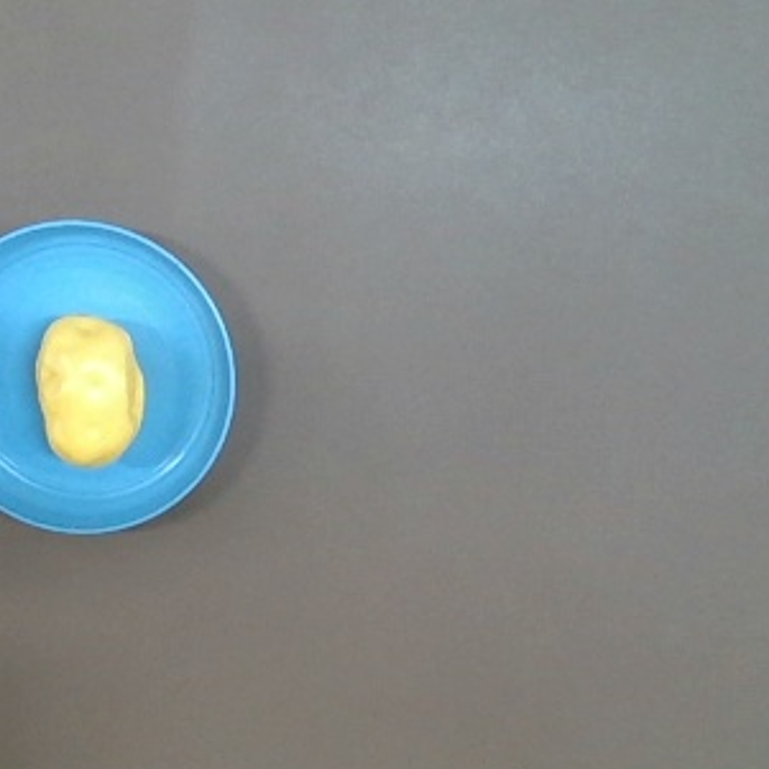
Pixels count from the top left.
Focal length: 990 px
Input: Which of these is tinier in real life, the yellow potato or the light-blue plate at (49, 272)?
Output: the yellow potato
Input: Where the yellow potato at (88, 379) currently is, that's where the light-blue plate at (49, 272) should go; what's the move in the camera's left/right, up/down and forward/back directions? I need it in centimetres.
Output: right 3.0 cm, down 6.9 cm and back 3.6 cm
